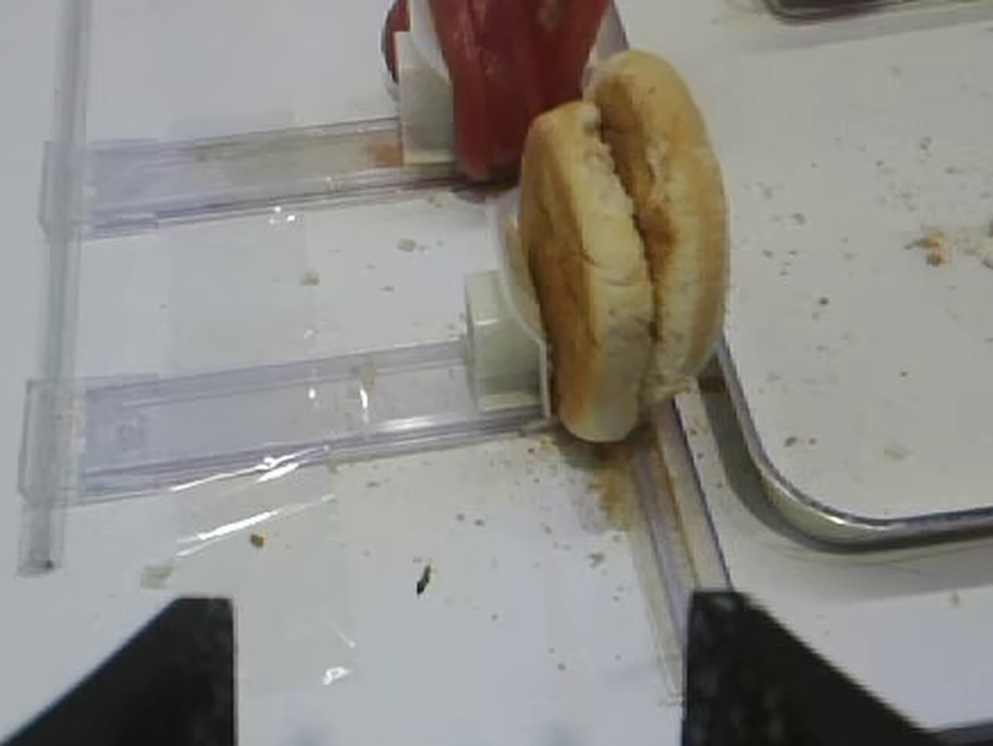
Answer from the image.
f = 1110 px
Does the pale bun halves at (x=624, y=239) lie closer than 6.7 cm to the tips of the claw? no
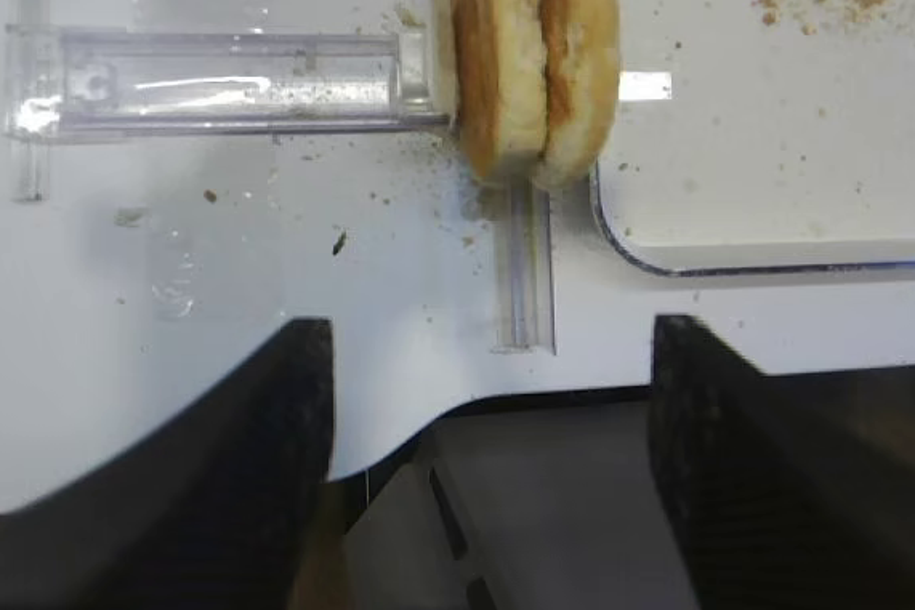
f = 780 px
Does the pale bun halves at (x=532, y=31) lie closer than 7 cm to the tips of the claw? no
